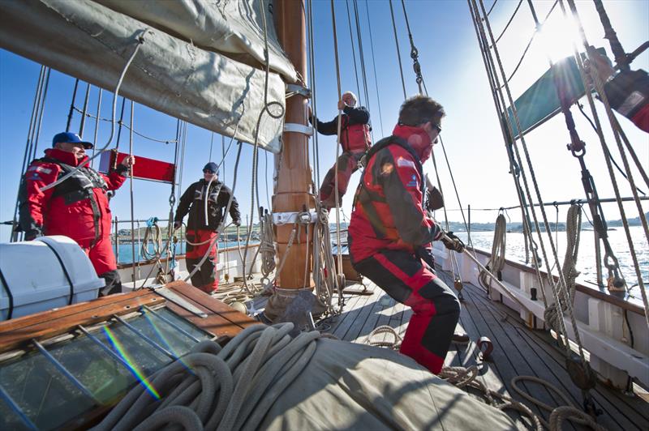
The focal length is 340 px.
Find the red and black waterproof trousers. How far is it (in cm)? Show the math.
Location: (420, 301)
Opposite edges: (384, 249), (443, 363)
Size in pixels = √((443 − 384)² + (363 − 249)²) = 128 px
Real size ≈ 71.2 cm
Distance from the camera = focal length × real size ÷ size in pixels = 340 × 71.2 ÷ 128 = 189.1 cm
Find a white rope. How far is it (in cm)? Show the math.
Location: (112, 128)
Opposite edges: (45, 189), (148, 29)
Size in pixels = √((148 − 45)² + (189 − 29)²) = 190 px
Real size ≈ 90.0 cm
Distance from the camera = focal length × real size ÷ size in pixels = 340 × 90.0 ÷ 190 = 161.1 cm
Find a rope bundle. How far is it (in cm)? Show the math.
Location: (496, 253)
Opposite edges: (487, 289), (504, 215)
Size in pixels = √((504 − 487)² + (289 − 215)²) = 76 px
Real size ≈ 83.1 cm
Distance from the camera = focal length × real size ÷ size in pixels = 340 × 83.1 ÷ 76 = 371.8 cm
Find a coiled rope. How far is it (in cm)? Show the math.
Location: (568, 267)
Opposite edges: (555, 330), (578, 206)
Size in pixels = √((578 − 555)² + (330 − 206)²) = 126 px
Real size ≈ 89.8 cm
Distance from the camera = focal length × real size ÷ size in pixels = 340 × 89.8 ÷ 126 = 242.3 cm
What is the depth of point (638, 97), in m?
1.600
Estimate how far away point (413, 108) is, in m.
2.307
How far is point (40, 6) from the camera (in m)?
1.381
